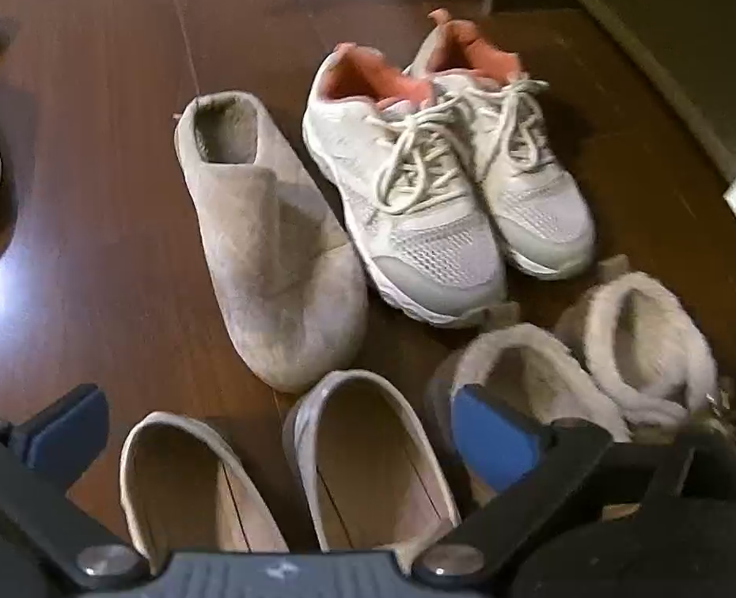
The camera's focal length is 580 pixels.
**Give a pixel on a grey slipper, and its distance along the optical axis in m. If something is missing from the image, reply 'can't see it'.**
(273, 229), 0.393 m

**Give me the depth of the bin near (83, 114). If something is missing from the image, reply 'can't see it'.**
can't see it

